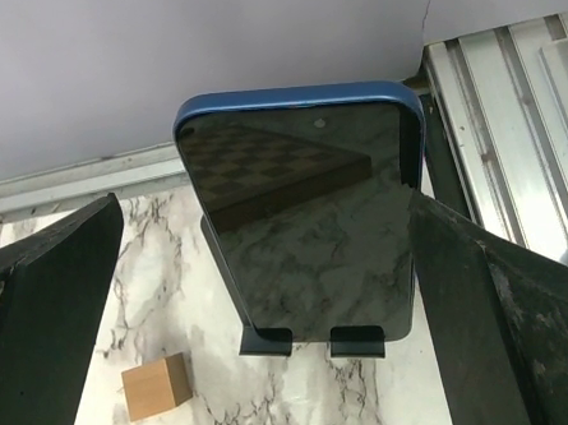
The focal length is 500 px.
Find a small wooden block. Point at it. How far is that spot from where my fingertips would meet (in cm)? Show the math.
Where the fingertips would meet: pixel (263, 210), depth ~ 14.9 cm
Small wooden block: pixel (157, 387), depth ~ 25.1 cm
Ahead = object depth - fingertip depth = 25.1 - 14.9 = 10.2 cm
Right of the fingertips ~ -5.8 cm
Down from the fingertips ~ 10.3 cm
Total distance = sqrt(ahead**2 + right**2 + down**2) = sqrt(10.2**2 + (-5.8)**2 + 10.3**2) = 15.6 cm
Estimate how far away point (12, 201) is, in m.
0.328
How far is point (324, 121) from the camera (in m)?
0.136
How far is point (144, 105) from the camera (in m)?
0.292
